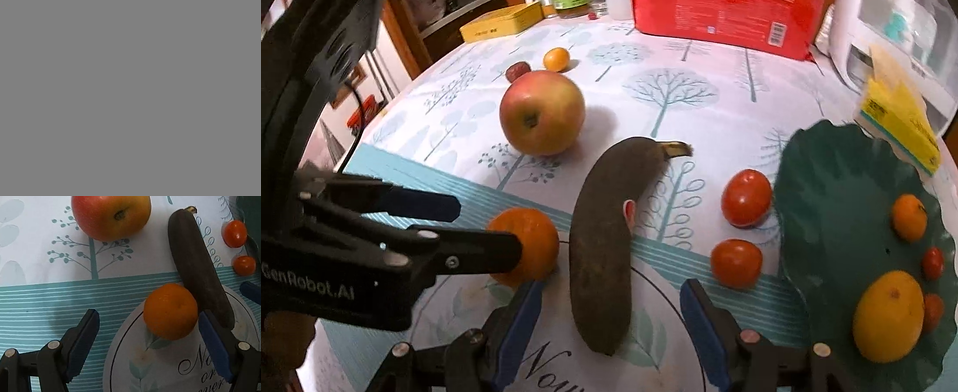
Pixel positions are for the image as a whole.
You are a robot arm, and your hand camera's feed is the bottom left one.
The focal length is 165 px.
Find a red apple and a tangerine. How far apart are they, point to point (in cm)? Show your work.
Red apple: pixel (110, 202), depth ≈ 11.2 cm
Tangerine: pixel (171, 310), depth ≈ 11.8 cm
Difference across the image ≈ 9.1 cm
Depth difference = 11.8 − 11.2 = 0.6 cm
Total distance = √(difference across the image² + depth difference²) = √(9.1² + 0.6²) = 9.1 cm
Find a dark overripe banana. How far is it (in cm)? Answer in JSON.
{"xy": [198, 265], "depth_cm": 14.4}
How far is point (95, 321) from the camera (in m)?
0.105
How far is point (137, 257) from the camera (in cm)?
16.4
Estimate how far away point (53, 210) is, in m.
0.153
